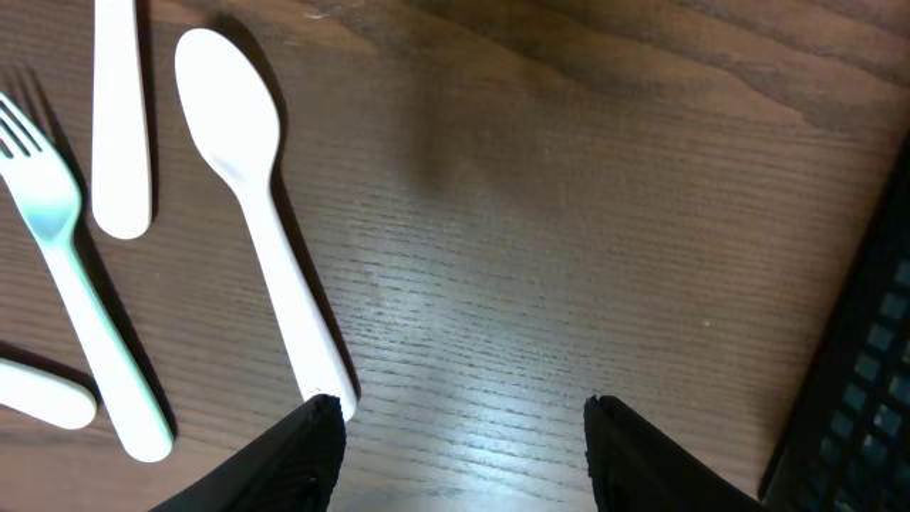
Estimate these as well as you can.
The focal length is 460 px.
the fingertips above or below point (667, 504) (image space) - above
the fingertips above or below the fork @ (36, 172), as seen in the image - below
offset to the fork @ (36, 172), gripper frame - left by 16.2 cm; up by 2.4 cm; forward by 10.1 cm
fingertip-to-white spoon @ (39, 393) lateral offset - left by 18.2 cm
